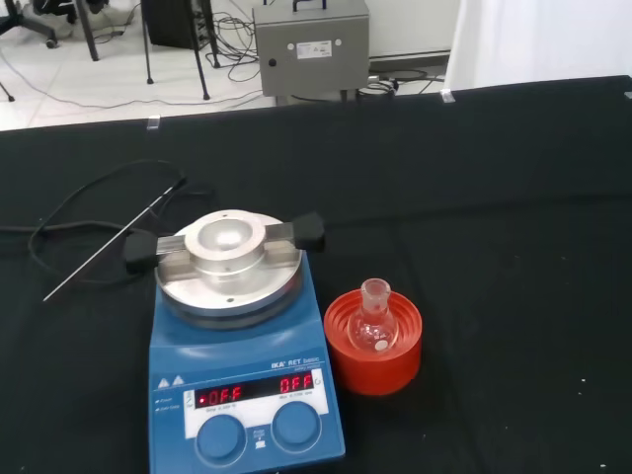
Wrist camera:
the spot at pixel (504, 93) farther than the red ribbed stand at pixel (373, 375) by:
48.3 centimetres
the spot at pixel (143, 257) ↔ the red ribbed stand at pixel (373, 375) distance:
23.8 centimetres
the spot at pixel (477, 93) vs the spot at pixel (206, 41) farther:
the spot at pixel (206, 41)
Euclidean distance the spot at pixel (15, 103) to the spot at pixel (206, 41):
94.3 centimetres
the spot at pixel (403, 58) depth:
272.2 centimetres
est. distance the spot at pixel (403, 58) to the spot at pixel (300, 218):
230.7 centimetres
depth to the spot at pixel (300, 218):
59.0 centimetres
